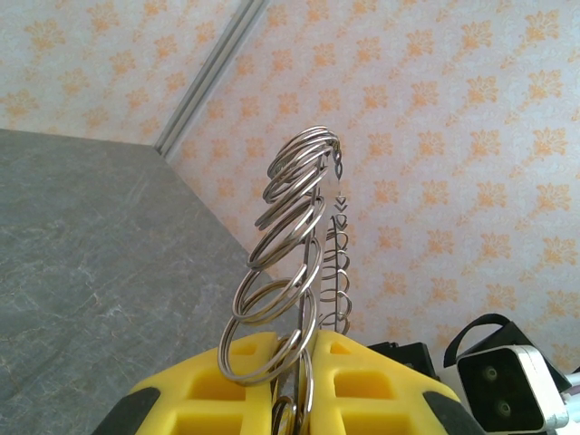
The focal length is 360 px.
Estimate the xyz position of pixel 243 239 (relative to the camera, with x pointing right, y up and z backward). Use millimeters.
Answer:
(-101, -51, -856)

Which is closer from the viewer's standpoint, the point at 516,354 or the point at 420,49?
the point at 516,354

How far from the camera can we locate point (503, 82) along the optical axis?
612 mm

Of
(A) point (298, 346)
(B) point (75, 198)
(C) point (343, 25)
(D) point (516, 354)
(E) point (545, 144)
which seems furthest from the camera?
(C) point (343, 25)

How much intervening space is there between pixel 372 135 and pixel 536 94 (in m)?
0.277

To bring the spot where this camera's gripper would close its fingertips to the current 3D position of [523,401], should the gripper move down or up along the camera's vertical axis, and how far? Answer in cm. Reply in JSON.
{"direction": "down", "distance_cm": 6.2}

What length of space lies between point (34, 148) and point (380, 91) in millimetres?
625

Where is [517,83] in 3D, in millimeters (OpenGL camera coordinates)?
(397, 230, -604)

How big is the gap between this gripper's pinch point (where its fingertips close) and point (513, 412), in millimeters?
171

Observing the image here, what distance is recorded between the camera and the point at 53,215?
0.499 metres

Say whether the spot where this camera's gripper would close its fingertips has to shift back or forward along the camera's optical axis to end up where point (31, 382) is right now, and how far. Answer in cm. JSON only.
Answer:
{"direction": "forward", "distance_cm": 23.9}

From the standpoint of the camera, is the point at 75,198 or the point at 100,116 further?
the point at 100,116

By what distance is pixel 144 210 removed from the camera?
2.120 feet

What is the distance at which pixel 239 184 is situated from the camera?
849 mm

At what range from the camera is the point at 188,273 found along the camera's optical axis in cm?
59.4

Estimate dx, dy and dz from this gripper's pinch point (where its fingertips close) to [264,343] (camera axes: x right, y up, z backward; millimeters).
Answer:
(-6, 5, 10)

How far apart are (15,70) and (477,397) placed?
70.8 centimetres

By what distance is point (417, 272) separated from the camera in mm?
704

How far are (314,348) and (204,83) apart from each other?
0.852 metres

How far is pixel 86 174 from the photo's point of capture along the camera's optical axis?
61.7 centimetres

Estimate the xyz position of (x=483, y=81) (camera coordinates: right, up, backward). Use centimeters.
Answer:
(35.0, 24.3, -62.4)

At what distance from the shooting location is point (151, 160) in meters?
0.803

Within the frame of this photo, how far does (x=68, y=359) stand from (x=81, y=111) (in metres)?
0.494

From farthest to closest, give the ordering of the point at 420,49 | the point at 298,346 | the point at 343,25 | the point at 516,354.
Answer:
the point at 343,25
the point at 420,49
the point at 516,354
the point at 298,346

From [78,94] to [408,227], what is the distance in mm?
671

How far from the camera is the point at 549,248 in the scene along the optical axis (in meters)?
0.612

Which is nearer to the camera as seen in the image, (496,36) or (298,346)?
(298,346)
